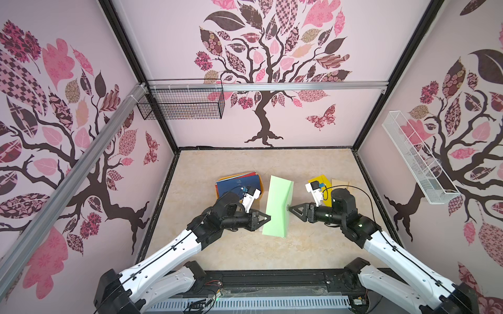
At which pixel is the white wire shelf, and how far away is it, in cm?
(410, 150), 84.0 cm
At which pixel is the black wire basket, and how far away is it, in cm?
(152, 106), 100.0 cm
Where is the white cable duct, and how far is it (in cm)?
(306, 302), 71.5 cm
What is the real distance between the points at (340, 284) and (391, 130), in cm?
72.9
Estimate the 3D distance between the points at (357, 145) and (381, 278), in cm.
84.7
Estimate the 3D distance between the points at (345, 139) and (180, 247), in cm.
115.1
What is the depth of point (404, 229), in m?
0.881
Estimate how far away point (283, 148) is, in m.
1.268
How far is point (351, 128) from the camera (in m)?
1.175
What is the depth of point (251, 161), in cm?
117.0
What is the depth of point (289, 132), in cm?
120.4
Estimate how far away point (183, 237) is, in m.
0.505
